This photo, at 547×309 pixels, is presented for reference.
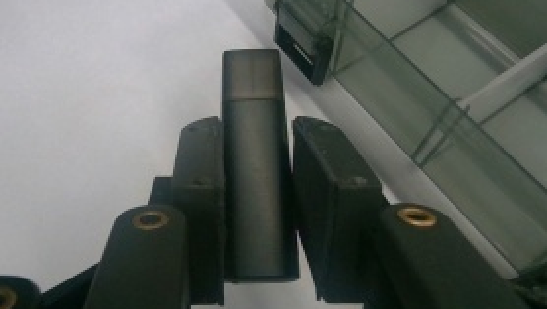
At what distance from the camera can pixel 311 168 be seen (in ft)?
0.295

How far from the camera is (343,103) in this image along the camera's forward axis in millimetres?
171

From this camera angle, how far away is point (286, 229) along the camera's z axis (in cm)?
9.9

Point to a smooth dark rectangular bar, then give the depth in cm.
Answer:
[258, 180], 10.2 cm

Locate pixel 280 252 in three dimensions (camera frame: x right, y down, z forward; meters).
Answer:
(0.001, 0.022, 0.096)

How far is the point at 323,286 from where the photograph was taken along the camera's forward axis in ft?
0.278

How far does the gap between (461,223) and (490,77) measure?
0.203 ft

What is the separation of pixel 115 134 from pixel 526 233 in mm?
140

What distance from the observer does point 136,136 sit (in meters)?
0.164

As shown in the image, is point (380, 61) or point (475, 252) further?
point (380, 61)

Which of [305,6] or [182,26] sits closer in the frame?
[305,6]

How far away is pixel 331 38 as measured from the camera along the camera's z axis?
14.9cm

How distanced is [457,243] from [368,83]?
8.9 centimetres

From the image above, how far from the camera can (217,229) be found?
0.265 ft

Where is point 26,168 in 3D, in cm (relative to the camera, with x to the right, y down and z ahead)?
(-9.6, 0.5, 15.7)

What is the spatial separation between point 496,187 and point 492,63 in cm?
7.6

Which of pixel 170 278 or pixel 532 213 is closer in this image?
pixel 170 278

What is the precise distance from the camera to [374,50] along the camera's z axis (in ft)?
0.447
